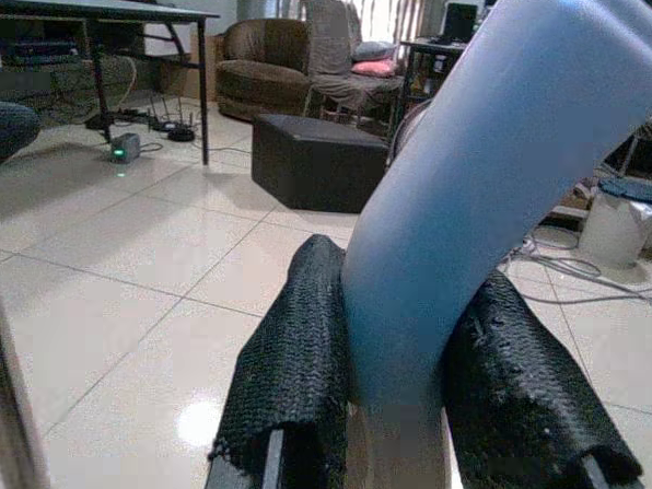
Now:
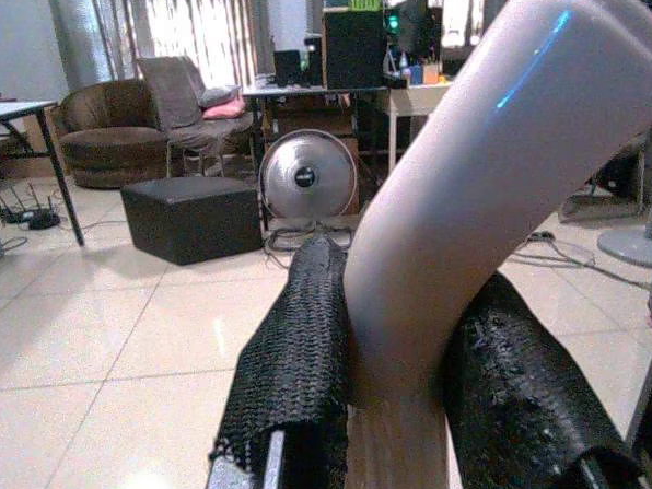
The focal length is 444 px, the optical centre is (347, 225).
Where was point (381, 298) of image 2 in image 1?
moved
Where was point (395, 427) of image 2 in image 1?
moved
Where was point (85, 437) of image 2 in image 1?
[147, 347]
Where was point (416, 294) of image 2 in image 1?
moved
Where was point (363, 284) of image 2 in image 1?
moved
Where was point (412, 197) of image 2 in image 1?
moved
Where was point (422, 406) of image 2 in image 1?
on the gripper
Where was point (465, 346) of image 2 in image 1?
on the gripper
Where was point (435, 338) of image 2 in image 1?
on the gripper
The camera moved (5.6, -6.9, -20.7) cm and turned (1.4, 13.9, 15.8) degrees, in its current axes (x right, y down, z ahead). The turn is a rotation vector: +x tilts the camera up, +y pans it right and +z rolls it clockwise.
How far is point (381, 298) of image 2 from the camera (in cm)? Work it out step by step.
Same point in image 1: it moved, so can't triangulate
Depth ≈ 6.9 cm
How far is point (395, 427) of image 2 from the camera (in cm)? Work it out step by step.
Same point in image 1: it moved, so can't triangulate
Depth ≈ 8.0 cm
